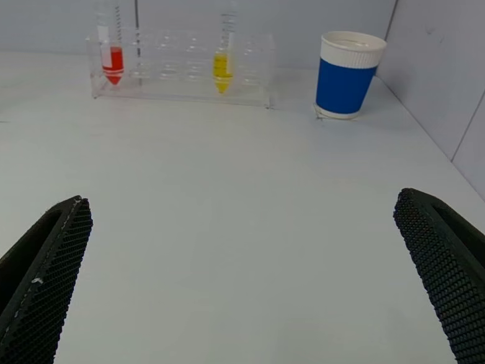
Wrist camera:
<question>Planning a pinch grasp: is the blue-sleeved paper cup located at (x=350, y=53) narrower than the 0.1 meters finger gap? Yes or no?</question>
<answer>Yes</answer>
